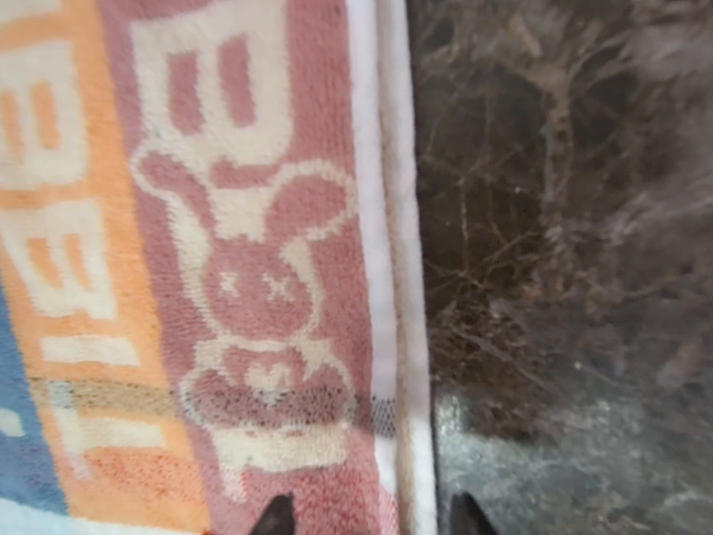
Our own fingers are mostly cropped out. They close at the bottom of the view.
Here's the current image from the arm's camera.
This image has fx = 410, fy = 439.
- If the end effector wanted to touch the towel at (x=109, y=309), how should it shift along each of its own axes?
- 7.6 centimeters to the left, then 2.8 centimeters up, then 4.4 centimeters forward
